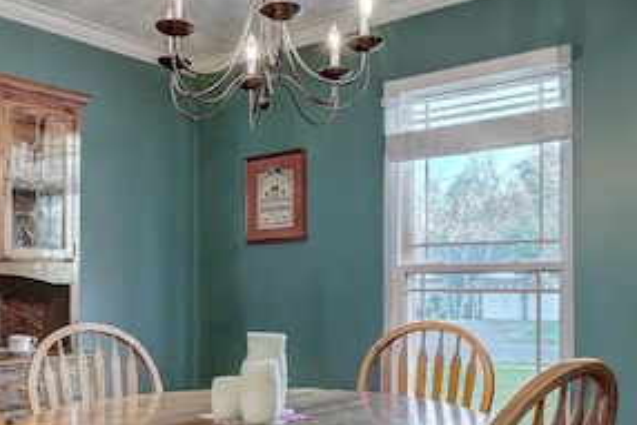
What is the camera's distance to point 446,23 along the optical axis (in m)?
3.39

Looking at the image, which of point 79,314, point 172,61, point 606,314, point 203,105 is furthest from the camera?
point 203,105

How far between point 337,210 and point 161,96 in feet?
4.36

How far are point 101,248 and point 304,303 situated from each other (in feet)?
3.73

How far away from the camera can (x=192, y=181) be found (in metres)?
4.23

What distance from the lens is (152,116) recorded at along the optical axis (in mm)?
4065

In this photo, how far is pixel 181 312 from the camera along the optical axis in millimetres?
4059

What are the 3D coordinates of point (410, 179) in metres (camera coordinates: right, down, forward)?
(0.45, -0.15, 3.46)

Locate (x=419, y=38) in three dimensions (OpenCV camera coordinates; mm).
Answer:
(474, -810, 3456)

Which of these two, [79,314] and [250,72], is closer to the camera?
[250,72]

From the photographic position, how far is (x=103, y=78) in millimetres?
3833

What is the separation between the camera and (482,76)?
3.23 m

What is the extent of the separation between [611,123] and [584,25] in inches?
16.9

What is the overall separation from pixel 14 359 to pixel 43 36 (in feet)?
5.51

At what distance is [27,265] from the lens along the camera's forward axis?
3.05 meters

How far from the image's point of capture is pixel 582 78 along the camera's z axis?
300 cm

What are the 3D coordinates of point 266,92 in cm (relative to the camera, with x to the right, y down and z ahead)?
(-15, -34, 203)

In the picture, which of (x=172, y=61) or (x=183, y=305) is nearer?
(x=172, y=61)

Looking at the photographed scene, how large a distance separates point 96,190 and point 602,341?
8.48 ft

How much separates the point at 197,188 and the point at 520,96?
1.97 m

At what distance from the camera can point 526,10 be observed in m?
3.17

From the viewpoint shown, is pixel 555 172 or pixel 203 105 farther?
pixel 203 105

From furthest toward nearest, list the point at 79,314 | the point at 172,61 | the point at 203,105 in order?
the point at 203,105, the point at 79,314, the point at 172,61
